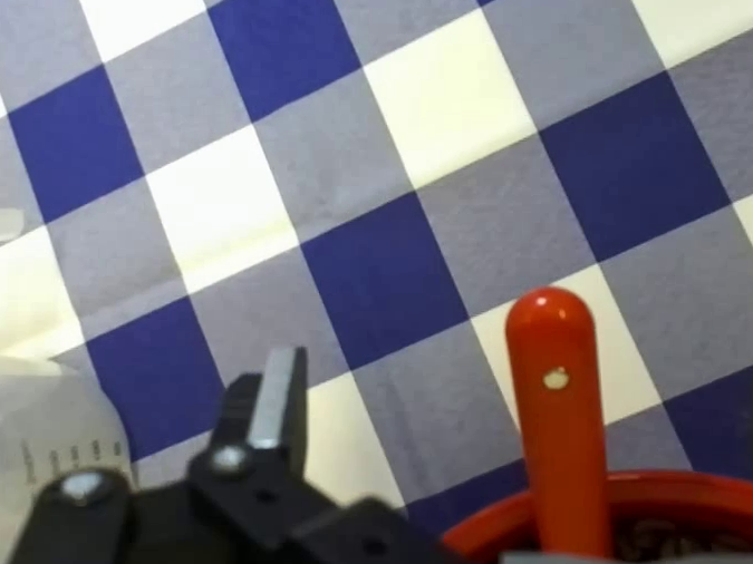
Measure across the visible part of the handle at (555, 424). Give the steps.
Real span ≈ 1.6 cm
Edge pixels: (521, 427), (602, 420)
Apparent span = √((602 − 521)² + (427 − 420)²) = 81 px
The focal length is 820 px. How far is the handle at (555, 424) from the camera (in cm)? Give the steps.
Distance from the camera = focal length × real span ÷ apparent span = 820 × 1.6 ÷ 81 = 16.2 cm
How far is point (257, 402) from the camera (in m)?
0.135
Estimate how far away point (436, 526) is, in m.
0.247
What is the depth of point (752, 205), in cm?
23.4
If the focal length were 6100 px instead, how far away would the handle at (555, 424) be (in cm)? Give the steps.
Distance from the camera = focal length × real span ÷ apparent span = 6100 × 1.6 ÷ 81 = 120.5 cm
